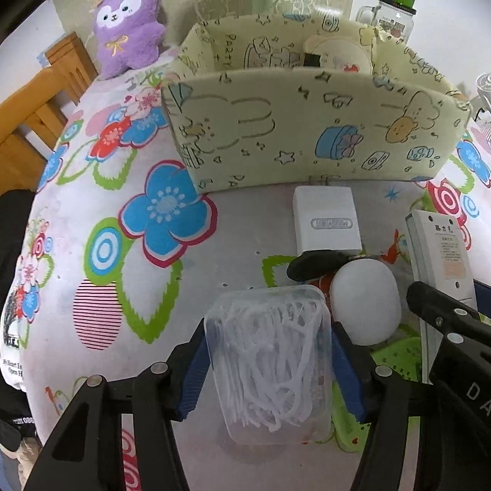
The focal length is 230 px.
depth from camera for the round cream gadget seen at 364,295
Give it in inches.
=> That's 5 in.
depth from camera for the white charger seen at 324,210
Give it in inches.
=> That's 6 in.
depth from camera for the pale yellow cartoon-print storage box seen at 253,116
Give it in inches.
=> That's 4 in.
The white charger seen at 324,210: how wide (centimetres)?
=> 4 cm
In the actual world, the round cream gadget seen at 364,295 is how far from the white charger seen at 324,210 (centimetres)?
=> Best guess: 6 cm.
